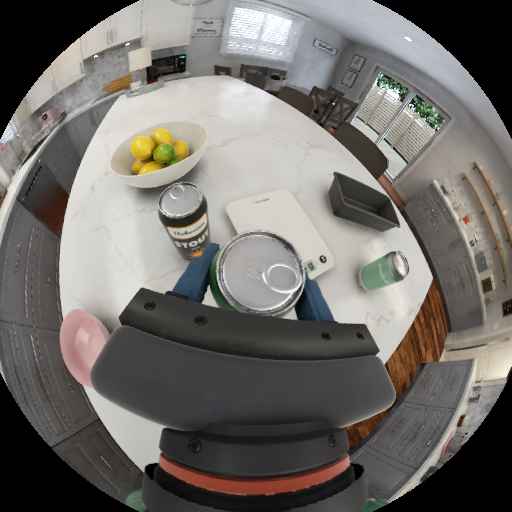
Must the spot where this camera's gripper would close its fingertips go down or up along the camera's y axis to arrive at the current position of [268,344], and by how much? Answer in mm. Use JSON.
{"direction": "down", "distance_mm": 26}

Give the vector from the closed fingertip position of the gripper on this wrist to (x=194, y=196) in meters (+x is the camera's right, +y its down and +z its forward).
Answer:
(-0.073, -0.076, 0.033)

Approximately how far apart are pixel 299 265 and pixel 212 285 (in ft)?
0.189

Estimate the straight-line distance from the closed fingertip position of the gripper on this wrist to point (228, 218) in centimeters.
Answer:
22.6

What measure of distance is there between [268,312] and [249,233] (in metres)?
0.051

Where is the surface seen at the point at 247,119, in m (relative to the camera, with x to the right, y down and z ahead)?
(-0.037, -0.592, 0.567)

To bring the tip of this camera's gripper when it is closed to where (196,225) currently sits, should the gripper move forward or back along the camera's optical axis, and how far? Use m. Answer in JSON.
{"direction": "forward", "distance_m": 0.041}

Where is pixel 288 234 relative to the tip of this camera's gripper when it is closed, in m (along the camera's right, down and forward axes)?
(0.068, -0.050, 0.191)

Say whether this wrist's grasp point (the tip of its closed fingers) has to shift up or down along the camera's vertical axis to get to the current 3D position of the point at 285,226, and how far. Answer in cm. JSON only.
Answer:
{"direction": "up", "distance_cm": 6.7}

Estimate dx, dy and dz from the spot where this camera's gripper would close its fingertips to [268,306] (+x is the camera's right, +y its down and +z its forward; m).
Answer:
(0.008, 0.024, -0.058)

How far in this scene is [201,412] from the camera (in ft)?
0.090

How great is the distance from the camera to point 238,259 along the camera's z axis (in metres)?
0.102

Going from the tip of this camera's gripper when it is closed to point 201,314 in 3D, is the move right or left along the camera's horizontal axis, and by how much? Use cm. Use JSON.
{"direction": "left", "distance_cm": 1.9}

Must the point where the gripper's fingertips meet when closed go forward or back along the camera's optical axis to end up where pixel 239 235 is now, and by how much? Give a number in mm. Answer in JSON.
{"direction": "back", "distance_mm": 47}

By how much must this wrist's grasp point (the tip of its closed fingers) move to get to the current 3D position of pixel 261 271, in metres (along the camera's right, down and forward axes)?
(0.004, 0.004, -0.052)

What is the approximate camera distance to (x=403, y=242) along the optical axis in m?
0.462

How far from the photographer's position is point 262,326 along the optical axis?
0.198ft

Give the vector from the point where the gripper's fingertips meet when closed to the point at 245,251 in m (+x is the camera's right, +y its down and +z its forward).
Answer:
(-0.005, -0.008, -0.048)

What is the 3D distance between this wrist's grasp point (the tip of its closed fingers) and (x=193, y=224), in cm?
9.1

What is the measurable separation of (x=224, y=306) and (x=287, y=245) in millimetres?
57
